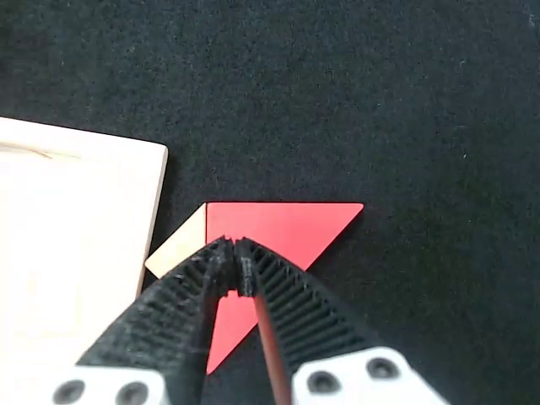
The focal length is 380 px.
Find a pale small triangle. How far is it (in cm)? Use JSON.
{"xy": [188, 238], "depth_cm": 16.2}
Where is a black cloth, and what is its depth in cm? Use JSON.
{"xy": [396, 105], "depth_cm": 18.3}
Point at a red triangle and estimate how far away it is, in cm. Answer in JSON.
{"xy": [297, 229], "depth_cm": 16.6}
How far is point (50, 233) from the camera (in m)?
0.158
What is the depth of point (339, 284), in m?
0.168
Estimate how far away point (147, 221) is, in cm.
16.2
